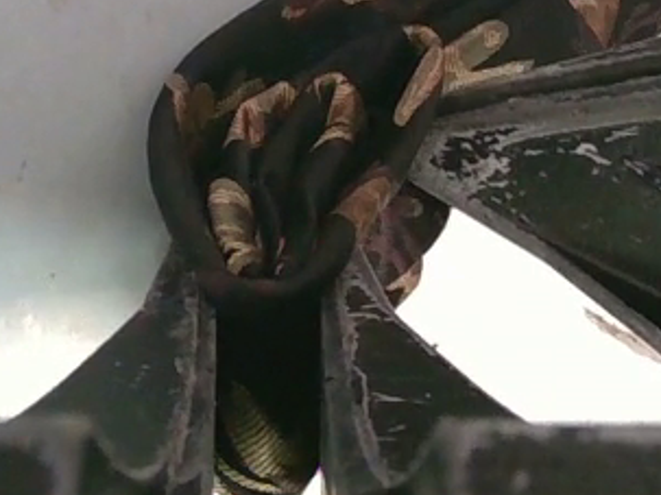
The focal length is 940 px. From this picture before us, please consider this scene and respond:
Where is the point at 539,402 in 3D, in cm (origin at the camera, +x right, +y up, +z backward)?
(6.0, -4.4, -27.8)

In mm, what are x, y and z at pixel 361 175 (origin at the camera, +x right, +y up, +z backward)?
(4, 11, -140)

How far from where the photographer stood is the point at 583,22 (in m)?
0.191

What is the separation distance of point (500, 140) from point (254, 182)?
0.040m

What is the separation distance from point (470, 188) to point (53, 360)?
72 mm

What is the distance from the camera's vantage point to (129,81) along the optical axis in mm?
139

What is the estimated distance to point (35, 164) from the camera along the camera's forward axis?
0.436 ft

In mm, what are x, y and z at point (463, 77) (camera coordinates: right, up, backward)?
(24, 31, -168)

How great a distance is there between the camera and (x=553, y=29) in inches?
7.28

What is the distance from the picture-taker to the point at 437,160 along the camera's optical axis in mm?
155

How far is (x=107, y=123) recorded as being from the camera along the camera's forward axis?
139 mm

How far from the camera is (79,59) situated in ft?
0.431

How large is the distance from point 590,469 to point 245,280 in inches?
3.29

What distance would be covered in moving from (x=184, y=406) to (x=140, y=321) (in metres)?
0.025

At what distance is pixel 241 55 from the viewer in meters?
0.146

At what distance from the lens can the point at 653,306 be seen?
0.153 meters

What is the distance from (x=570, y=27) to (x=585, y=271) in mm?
59
